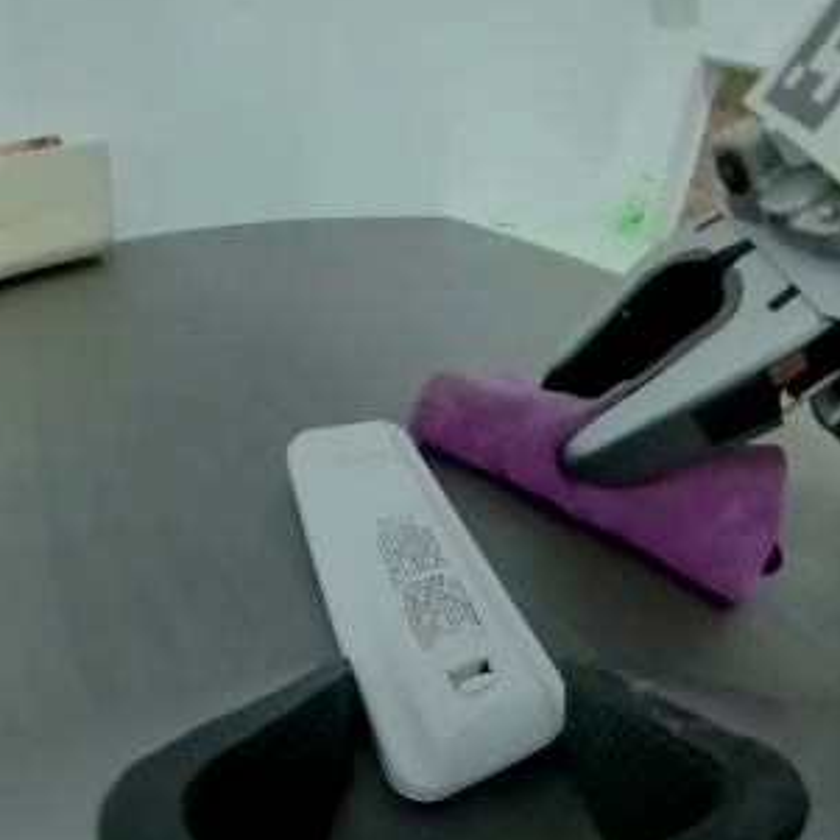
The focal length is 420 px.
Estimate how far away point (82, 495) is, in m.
0.138
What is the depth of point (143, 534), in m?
0.132
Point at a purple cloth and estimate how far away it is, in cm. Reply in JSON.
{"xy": [713, 514], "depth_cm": 13.7}
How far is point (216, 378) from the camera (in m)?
0.215
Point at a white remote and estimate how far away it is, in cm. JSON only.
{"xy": [459, 685], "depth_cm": 8.9}
